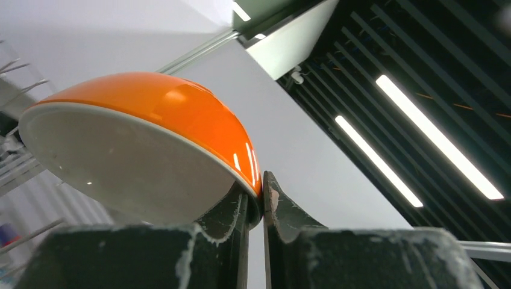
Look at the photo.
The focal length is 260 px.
**Question:** What distance is the orange bowl @ (91, 123) from the camera at?
**Answer:** About 13.7 cm

**Question:** Tell me if the orange bowl @ (91, 123) would slide into a 20 cm opening without touching the sides. Answer yes or no.
**Answer:** Yes

